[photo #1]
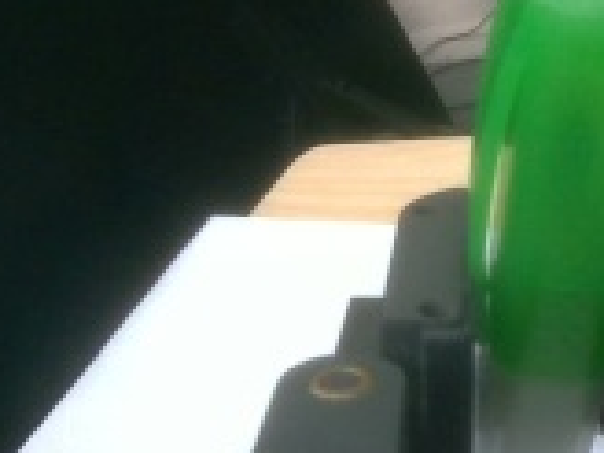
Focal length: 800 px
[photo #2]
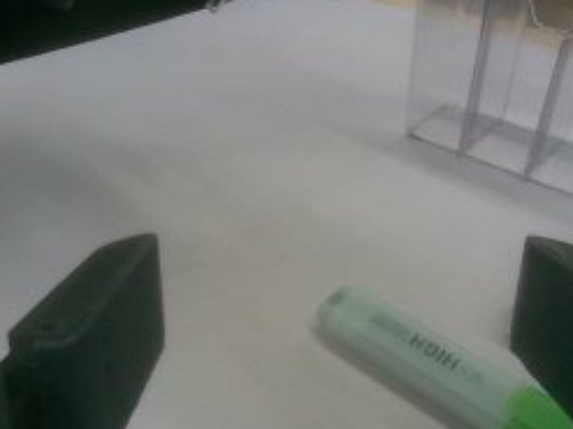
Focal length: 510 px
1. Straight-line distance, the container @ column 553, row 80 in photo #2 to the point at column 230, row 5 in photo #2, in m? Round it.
0.4
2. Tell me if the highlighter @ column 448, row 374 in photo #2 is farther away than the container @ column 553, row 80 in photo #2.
Nope.
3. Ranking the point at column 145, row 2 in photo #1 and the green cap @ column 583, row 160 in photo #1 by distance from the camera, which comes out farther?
point at column 145, row 2 in photo #1
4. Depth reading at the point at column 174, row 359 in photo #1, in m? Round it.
0.5
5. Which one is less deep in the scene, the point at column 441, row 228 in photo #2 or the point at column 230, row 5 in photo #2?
point at column 441, row 228 in photo #2
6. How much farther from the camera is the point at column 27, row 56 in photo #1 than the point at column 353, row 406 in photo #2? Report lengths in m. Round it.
1.1
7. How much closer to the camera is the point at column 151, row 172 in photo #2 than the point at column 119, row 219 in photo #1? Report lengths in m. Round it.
1.1
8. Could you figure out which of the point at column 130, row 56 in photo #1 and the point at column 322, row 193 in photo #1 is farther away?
point at column 130, row 56 in photo #1
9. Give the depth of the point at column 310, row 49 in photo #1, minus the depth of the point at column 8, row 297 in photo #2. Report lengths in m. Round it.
1.3
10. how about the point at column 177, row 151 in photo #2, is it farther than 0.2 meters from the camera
Yep.
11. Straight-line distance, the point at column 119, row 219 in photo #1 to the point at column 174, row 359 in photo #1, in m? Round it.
0.9
